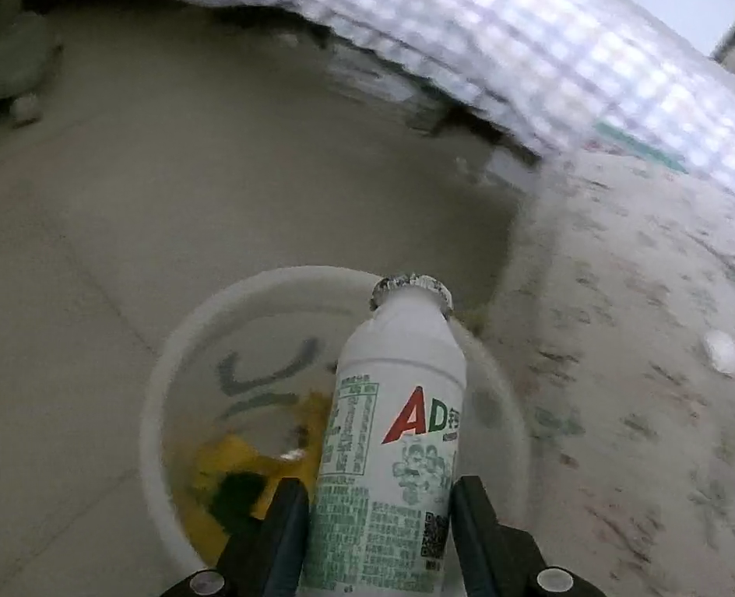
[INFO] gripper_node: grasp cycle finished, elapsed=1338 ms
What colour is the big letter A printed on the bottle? The big letter A is red.
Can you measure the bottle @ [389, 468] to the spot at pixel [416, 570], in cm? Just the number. 2.5
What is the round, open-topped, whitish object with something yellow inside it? A plastic bin or bucket
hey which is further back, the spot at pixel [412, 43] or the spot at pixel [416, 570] spot at pixel [412, 43]
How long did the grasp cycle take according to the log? The grasp cycle took 1338 ms.
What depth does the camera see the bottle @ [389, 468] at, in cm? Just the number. 10.2
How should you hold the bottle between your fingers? Firmly, but without crushing it
